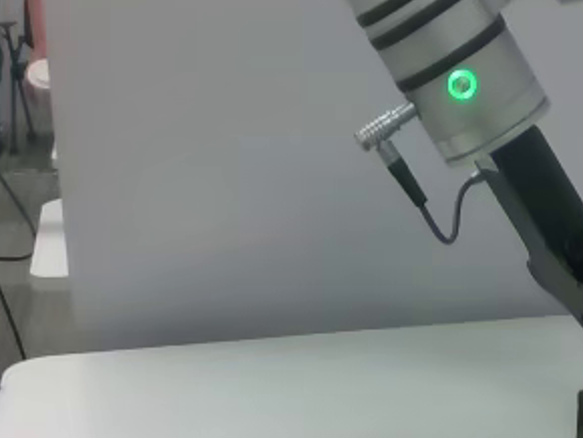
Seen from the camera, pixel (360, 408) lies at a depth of 72 centimeters.
